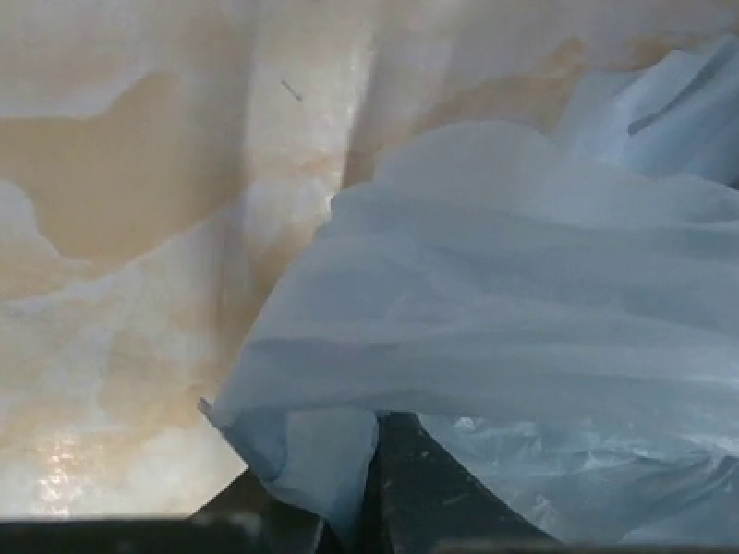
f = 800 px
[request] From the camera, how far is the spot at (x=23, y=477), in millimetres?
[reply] The depth is 145 mm.
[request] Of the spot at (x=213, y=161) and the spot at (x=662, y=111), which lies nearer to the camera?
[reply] That would be the spot at (x=213, y=161).
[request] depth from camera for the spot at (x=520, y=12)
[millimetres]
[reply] 133 mm or so.
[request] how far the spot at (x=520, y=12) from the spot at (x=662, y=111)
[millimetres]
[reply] Roughly 37 mm in a straight line.
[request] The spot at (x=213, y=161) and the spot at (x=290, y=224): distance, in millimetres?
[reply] ~18 mm
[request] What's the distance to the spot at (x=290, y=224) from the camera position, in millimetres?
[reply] The spot at (x=290, y=224) sits about 138 mm away.
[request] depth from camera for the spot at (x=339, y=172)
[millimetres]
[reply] Close to 136 mm.
